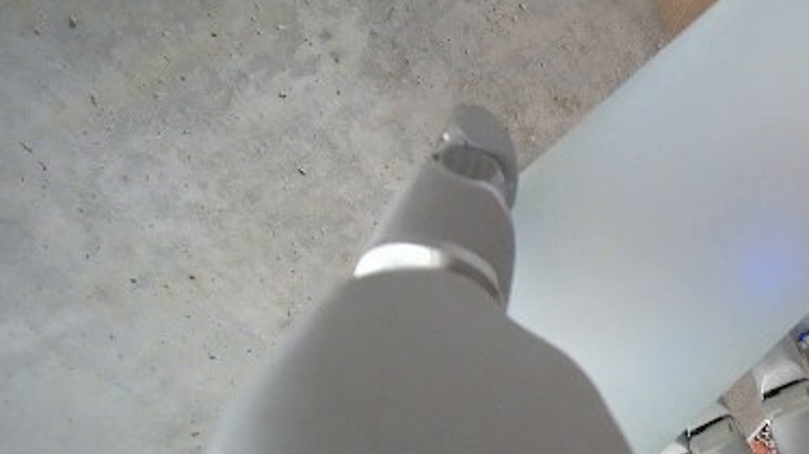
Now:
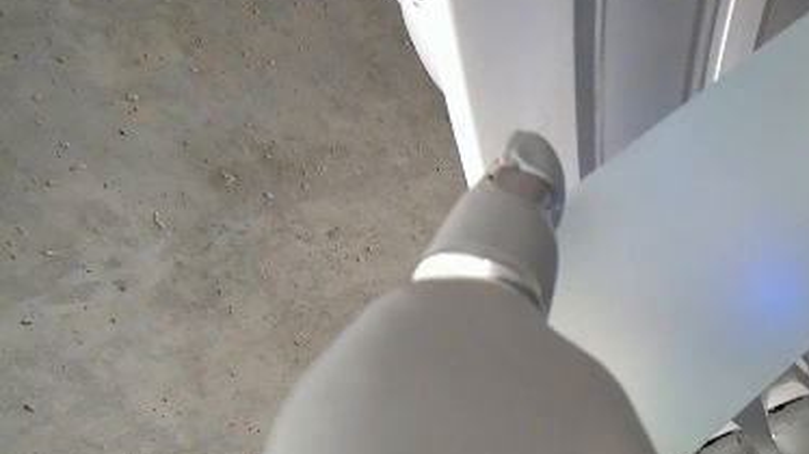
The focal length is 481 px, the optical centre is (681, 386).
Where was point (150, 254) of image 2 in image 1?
[350, 23]
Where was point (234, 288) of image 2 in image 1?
[418, 57]
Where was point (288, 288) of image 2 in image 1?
[460, 55]
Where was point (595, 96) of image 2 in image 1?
out of view
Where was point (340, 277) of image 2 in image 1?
[500, 41]
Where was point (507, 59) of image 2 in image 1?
out of view
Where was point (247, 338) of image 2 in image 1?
[436, 108]
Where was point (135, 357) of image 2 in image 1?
[359, 128]
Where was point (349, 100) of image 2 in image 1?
out of view
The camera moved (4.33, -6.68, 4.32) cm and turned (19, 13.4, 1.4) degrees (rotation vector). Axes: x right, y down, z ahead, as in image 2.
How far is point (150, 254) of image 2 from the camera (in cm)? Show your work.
In image 1: (350, 23)
Lens distortion: small, but non-square pixels can throw off triangulation
Depth by eye ≈ 56.4 cm
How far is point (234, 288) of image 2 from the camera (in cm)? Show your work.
In image 1: (418, 57)
Lens distortion: small, but non-square pixels can throw off triangulation
Depth by eye ≈ 60.0 cm
